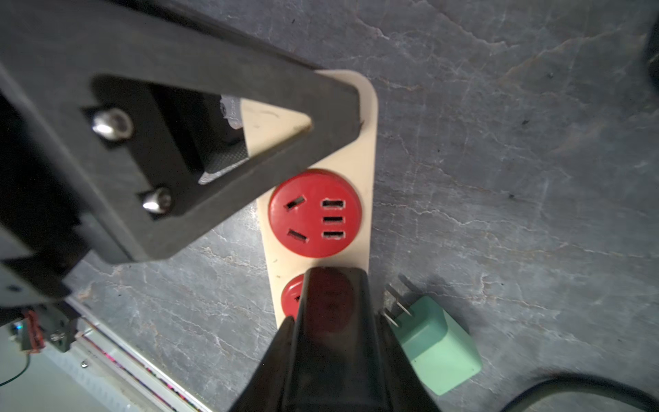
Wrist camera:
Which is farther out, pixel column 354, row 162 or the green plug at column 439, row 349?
green plug at column 439, row 349

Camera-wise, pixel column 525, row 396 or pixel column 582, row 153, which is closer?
pixel column 582, row 153

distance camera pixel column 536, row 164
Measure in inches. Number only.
5.4

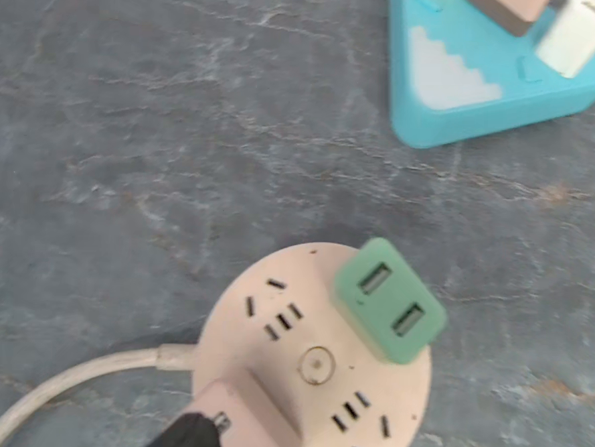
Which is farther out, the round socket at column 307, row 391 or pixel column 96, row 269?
pixel column 96, row 269

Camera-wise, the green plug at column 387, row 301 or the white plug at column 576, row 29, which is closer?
green plug

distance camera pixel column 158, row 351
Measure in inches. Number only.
8.8

